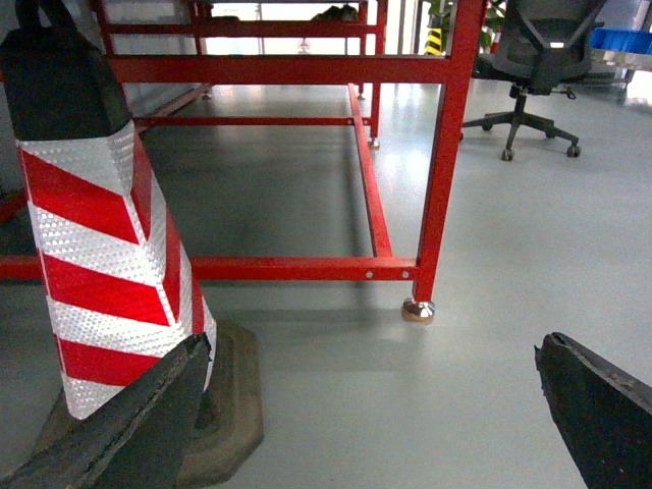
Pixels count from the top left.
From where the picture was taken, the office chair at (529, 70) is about 1.810 meters away.
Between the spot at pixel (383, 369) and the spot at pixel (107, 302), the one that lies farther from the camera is the spot at pixel (383, 369).
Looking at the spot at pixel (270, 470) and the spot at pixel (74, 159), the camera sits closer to the spot at pixel (74, 159).
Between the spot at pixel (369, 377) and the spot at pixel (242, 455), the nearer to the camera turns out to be the spot at pixel (242, 455).
